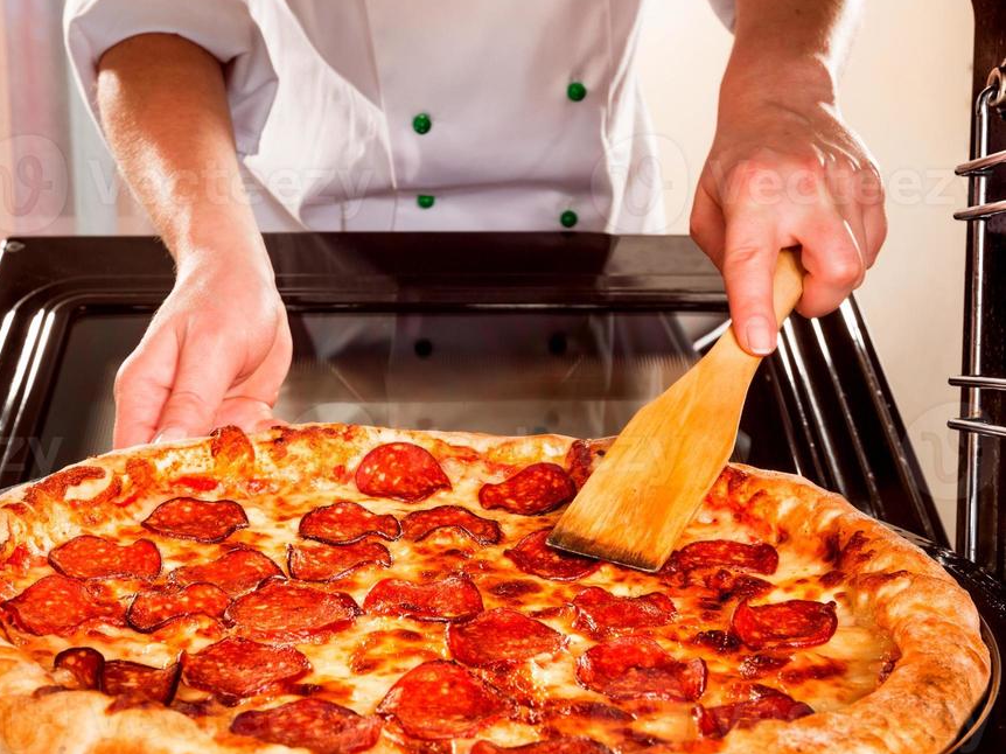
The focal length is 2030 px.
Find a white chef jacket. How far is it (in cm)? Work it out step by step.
Location: (402, 74)
Opposite edges: (65, 36), (654, 139)
Size in pixels = √((654 − 65)² + (139 − 36)²) = 598 px
Actual size ≈ 37.7 cm
Distance from the camera = focal length × actual size / size in pixels = 2030 × 37.7 / 598 = 128.0 cm
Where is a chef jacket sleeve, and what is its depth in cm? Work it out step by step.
Location: (176, 19)
Opposite edges: (67, 0), (277, 79)
Size in pixels = √((277 − 67)² + (79 − 0)²) = 224 px
Actual size ≈ 13.3 cm
Distance from the camera = focal length × actual size / size in pixels = 2030 × 13.3 / 224 = 120.5 cm
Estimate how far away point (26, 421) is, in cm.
97.7
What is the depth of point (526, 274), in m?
1.157
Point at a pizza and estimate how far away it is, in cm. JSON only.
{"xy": [426, 646], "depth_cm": 72.9}
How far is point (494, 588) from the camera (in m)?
0.786
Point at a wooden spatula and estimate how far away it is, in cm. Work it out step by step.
Location: (669, 453)
Opposite edges: (594, 556), (802, 271)
Size in pixels = √((802 − 594)² + (556 − 271)²) = 353 px
Actual size ≈ 13.6 cm
Distance from the camera = focal length × actual size / size in pixels = 2030 × 13.6 / 353 = 78.2 cm
